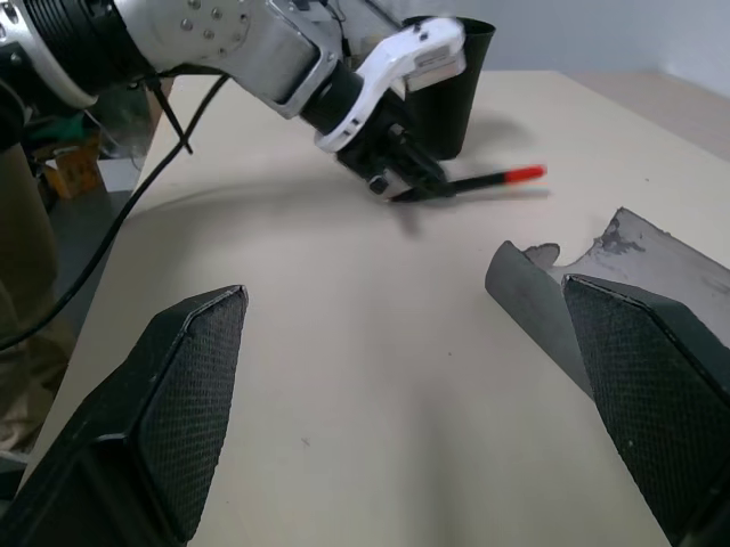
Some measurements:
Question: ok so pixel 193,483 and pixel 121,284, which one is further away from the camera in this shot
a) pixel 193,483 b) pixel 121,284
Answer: b

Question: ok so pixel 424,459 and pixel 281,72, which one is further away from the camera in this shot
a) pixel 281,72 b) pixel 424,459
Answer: a

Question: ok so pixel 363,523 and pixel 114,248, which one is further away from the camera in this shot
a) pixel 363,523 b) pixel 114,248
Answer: b

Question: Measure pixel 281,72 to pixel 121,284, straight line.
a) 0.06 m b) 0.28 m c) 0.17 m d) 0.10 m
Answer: c

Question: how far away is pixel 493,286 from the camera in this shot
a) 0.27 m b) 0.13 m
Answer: a

